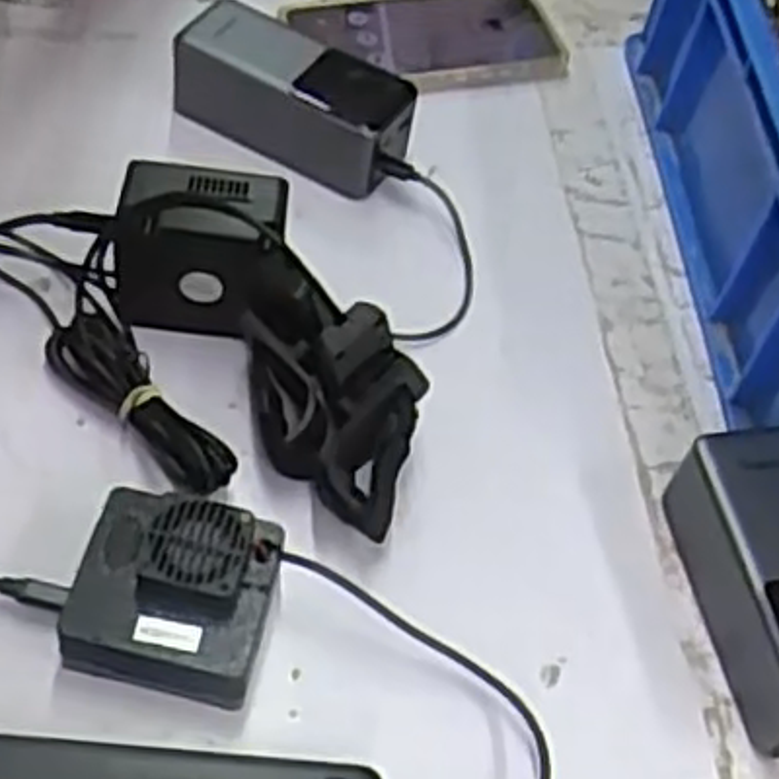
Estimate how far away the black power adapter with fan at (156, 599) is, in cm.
49.8
